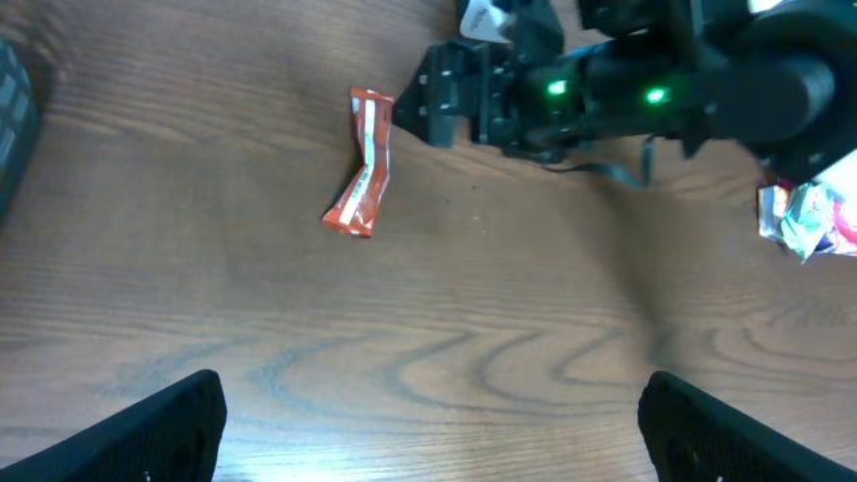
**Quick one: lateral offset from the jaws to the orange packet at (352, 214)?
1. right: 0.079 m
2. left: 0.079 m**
2

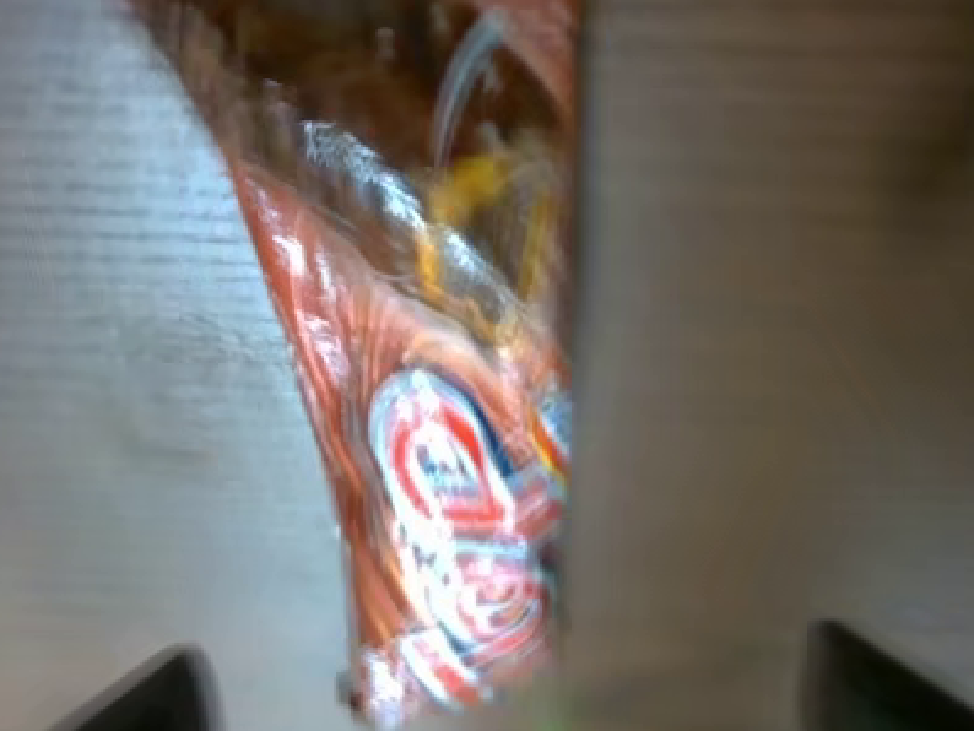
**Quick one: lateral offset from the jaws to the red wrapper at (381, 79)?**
left: 0.013 m

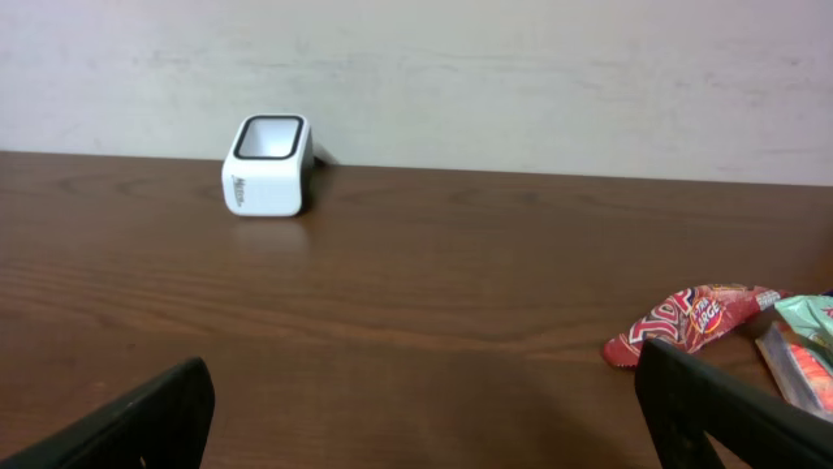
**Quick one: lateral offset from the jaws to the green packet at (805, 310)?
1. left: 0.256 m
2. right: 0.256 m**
2

